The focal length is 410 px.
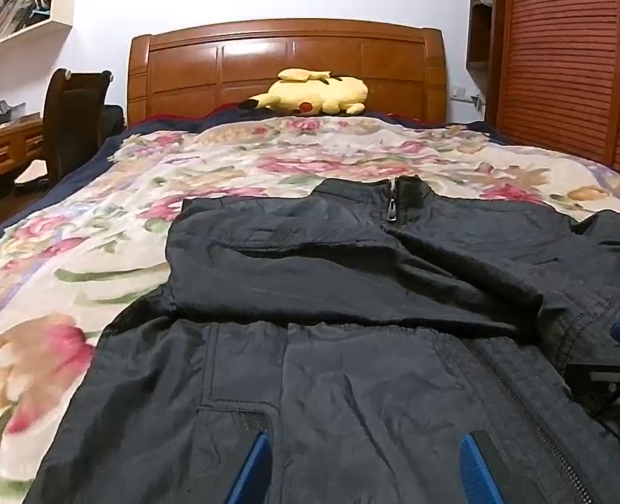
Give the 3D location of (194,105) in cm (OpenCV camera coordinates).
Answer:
(-52.0, -66.2, 170.1)

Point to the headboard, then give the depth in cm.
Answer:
(285, 56), 171.6 cm

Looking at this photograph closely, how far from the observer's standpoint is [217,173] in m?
0.881

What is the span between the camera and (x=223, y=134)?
4.608 ft

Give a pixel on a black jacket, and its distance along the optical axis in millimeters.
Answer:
[372, 304], 298 millimeters

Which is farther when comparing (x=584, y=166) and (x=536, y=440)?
(x=584, y=166)

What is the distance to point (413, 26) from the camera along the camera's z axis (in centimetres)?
179.2

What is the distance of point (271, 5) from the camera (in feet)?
5.558

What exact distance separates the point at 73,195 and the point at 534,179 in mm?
1028

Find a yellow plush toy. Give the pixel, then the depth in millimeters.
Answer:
[315,92], 1571 millimeters

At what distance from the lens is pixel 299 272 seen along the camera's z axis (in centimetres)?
34.5

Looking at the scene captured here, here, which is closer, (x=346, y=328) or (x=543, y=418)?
(x=543, y=418)

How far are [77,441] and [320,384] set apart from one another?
137 millimetres

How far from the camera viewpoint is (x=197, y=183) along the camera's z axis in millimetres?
795

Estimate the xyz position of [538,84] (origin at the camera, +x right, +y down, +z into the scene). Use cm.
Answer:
(80.3, -67.0, 127.0)

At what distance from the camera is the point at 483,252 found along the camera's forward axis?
42.5 centimetres

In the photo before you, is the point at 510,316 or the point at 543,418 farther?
the point at 510,316

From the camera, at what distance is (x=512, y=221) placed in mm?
487

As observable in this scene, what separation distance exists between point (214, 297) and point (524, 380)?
0.737 feet

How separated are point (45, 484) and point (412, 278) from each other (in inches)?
11.21
